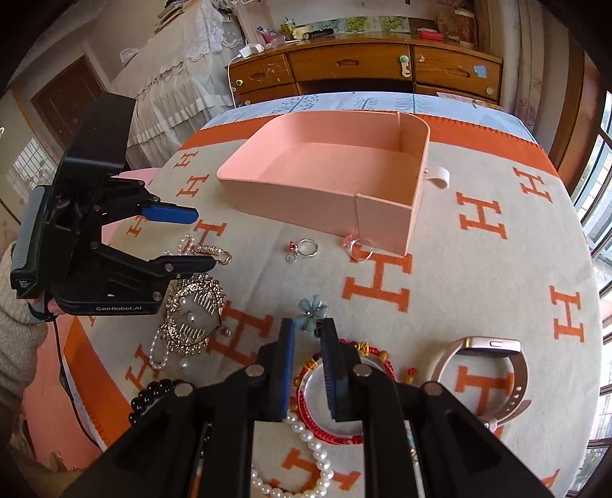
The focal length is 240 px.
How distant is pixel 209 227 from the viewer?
0.753 feet

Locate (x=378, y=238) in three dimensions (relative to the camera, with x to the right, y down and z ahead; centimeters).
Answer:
(4.9, -1.8, 15.6)

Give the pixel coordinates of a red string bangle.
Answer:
(308, 422)

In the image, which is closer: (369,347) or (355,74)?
(369,347)

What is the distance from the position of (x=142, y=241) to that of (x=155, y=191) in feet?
0.40

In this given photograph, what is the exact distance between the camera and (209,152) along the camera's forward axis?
0.34m

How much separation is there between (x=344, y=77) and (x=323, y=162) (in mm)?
787

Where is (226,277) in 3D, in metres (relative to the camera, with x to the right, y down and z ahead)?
(-0.067, 0.011, 0.189)

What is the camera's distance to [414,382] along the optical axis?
0.377 feet

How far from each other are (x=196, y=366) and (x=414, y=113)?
0.39 m

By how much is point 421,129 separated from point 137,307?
0.870 feet

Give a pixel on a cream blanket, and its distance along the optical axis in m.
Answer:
(478, 268), 0.137 m

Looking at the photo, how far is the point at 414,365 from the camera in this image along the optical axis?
0.12m

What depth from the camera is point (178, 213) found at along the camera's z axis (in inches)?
7.69

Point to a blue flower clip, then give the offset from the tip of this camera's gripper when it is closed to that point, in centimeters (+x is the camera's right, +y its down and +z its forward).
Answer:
(312, 312), offset (0.2, -1.0, -0.5)

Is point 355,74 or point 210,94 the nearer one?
point 355,74

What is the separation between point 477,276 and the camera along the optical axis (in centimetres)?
13.5

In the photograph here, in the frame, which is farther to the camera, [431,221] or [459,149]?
[459,149]

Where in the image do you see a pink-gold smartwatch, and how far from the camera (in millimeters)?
(490,364), 103 millimeters

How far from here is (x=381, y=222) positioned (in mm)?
141

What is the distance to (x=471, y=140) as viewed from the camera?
0.681 feet

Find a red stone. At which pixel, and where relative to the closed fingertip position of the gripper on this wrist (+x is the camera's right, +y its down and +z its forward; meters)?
[304,247], offset (-0.003, -0.049, 0.055)

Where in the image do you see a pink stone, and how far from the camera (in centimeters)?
(360, 247), 17.1 centimeters
